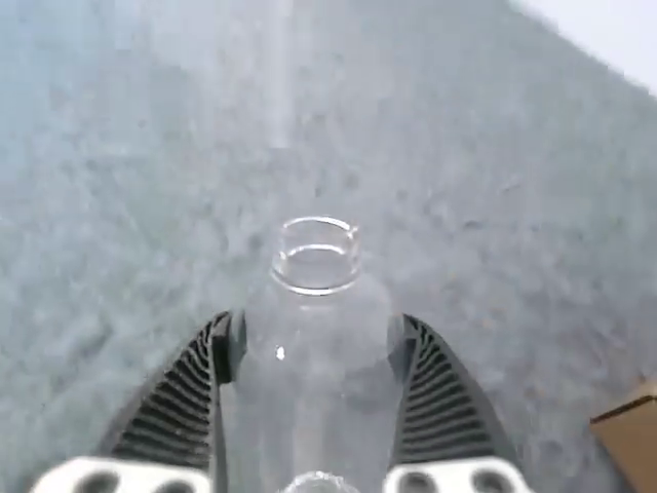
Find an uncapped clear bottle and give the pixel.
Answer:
[315,263]

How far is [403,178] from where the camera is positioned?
304 mm

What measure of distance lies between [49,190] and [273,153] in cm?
13.8

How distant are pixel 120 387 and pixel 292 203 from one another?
0.14 m

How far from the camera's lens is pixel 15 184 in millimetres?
284

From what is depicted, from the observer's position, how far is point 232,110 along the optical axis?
32.8 centimetres

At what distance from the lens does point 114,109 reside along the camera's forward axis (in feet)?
1.06

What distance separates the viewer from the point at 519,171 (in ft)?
1.04

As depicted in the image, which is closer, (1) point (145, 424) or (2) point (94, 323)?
(1) point (145, 424)

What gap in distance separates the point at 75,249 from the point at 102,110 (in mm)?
112

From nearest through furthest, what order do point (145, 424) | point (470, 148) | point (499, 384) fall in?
point (145, 424), point (499, 384), point (470, 148)

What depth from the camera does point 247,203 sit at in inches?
11.22

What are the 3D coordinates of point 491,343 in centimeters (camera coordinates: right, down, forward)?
(8.2, 5.1, 24.7)

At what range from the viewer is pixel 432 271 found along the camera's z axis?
26.8 centimetres

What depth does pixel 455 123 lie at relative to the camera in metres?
0.34

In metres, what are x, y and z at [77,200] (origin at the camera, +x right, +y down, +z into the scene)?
(-0.157, -0.028, 0.282)

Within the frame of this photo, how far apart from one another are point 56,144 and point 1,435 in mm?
182

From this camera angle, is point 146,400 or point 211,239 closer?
point 146,400
